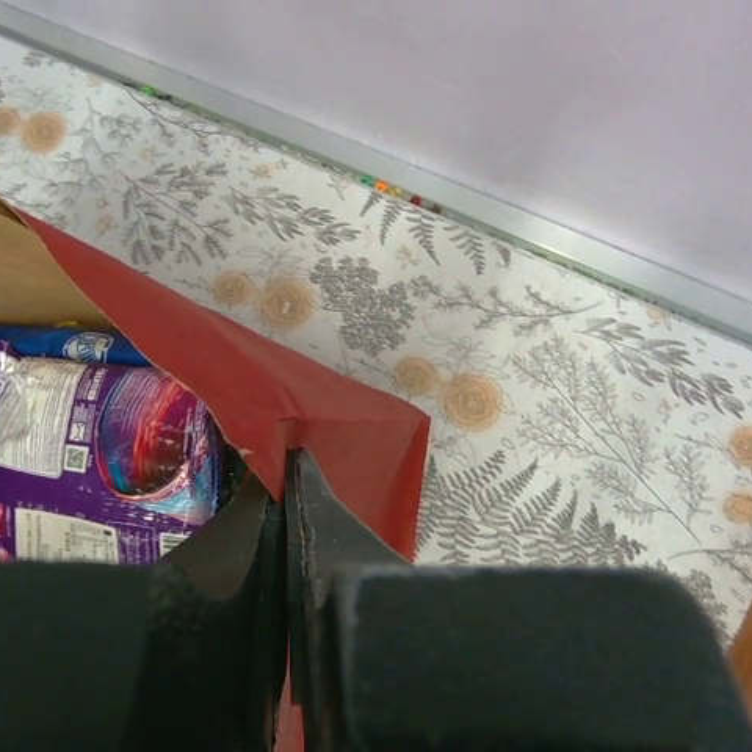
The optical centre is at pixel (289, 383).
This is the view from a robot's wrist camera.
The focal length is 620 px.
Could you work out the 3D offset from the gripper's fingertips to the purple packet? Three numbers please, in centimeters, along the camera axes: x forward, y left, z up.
(13.5, 9.2, -1.6)
